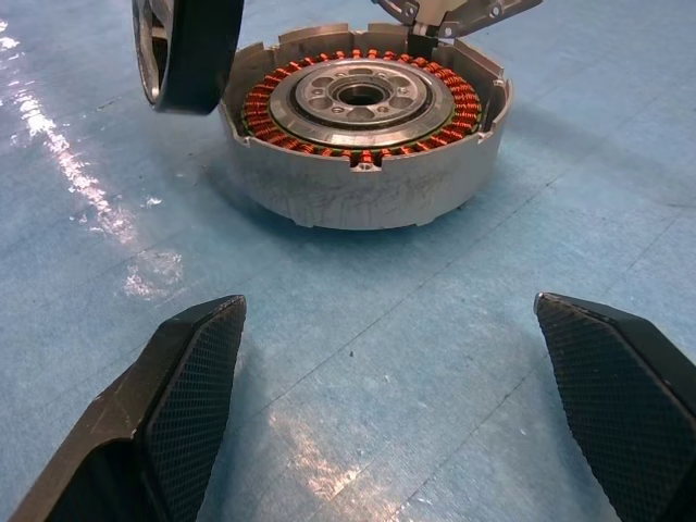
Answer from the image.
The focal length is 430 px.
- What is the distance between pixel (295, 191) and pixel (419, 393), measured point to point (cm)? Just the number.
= 6.3
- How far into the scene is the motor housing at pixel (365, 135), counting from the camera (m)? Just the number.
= 0.126
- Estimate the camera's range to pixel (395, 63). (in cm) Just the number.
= 15.7
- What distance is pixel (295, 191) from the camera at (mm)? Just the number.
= 120
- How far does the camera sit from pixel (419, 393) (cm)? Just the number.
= 10.6
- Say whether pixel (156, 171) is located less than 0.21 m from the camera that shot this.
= Yes.
